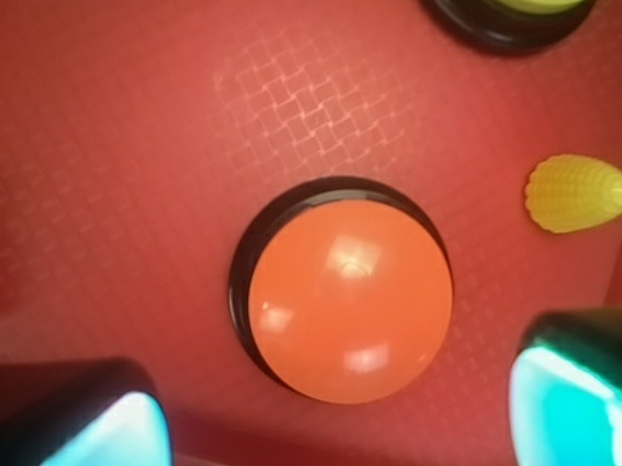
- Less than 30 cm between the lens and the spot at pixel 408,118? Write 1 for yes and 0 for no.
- 1
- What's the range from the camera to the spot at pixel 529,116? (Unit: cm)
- Looks like 19.5 cm.
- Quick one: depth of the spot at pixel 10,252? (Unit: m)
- About 0.180 m.
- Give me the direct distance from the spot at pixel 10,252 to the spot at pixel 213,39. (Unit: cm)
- Looks like 11.3 cm.
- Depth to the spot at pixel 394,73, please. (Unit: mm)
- Depth: 190 mm.
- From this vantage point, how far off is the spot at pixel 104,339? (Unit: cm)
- Its depth is about 18.4 cm.
